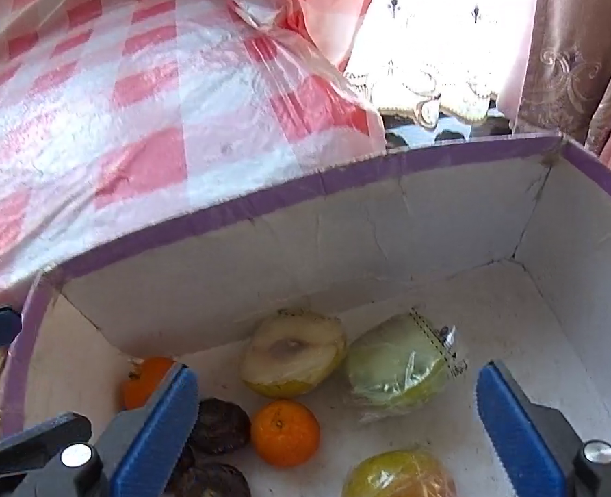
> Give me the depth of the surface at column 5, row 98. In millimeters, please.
361 mm
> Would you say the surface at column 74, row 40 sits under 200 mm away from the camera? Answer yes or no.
No
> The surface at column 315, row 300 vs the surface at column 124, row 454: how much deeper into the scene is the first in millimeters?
191 mm
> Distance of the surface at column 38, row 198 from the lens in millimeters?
229 mm
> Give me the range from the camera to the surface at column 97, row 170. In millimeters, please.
234 mm
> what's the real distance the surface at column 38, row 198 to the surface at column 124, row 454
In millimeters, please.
217 mm
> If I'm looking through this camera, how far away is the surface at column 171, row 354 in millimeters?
267 mm
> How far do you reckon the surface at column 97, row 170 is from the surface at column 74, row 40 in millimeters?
337 mm
